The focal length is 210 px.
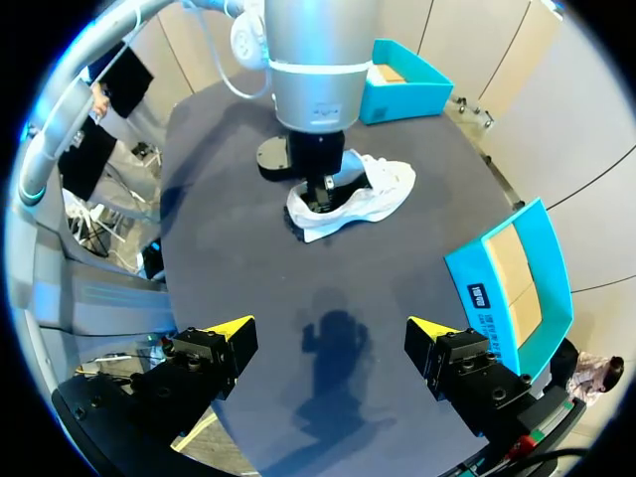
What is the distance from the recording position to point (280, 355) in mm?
372

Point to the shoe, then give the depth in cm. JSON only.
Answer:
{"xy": [383, 190], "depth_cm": 37.8}

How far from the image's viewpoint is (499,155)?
1227 millimetres

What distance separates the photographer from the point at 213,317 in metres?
0.387

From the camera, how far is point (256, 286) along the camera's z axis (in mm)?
407

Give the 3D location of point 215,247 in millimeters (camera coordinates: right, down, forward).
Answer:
(-268, 8, 427)

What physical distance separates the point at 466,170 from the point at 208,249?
71.9 centimetres

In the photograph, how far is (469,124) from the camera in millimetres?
1581

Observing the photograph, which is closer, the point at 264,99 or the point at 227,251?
the point at 227,251

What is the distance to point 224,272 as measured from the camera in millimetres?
413

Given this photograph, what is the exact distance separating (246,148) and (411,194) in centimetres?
44.9

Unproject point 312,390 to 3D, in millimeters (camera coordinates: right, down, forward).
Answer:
(-40, 298, 353)

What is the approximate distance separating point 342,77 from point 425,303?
1.383 ft

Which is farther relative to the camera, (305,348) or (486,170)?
(486,170)

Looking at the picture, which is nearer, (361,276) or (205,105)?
(361,276)

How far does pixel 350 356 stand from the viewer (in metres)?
0.373

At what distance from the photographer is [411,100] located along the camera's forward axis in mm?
461

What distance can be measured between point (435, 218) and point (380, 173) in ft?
0.612
